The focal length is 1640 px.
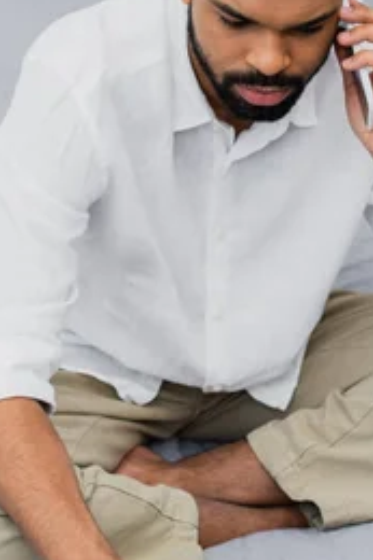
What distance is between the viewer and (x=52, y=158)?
1383 mm

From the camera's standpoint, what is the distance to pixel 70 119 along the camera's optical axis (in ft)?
4.56

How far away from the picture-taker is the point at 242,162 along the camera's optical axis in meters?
1.48

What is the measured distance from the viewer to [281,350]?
155cm

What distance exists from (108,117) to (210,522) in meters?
0.38

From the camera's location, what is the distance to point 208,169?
148 cm

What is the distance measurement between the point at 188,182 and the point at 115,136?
93 mm

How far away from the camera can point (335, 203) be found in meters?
1.53

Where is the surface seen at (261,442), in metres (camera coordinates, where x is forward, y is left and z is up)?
(1.55, -0.07, -0.15)

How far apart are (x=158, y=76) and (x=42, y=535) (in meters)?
0.41

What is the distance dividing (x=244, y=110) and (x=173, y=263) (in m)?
0.20

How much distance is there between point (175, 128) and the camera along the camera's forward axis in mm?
1442

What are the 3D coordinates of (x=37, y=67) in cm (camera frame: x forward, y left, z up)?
(141, 13, 18)

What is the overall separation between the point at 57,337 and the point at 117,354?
18 cm

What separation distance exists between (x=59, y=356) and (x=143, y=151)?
20cm

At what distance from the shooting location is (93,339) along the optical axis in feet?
5.09

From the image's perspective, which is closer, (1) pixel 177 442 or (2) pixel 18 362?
(2) pixel 18 362

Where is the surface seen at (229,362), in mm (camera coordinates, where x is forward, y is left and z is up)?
(1541, -40, -77)

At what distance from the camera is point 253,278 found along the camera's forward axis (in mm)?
1533
